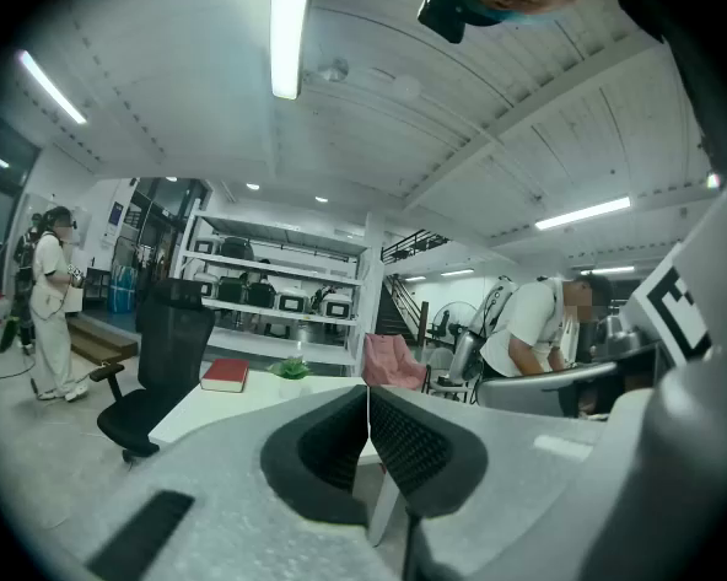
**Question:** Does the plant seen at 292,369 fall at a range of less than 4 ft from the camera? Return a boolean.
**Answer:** True

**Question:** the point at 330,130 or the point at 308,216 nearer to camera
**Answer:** The point at 330,130.

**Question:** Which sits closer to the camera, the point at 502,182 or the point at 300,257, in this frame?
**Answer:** The point at 502,182.

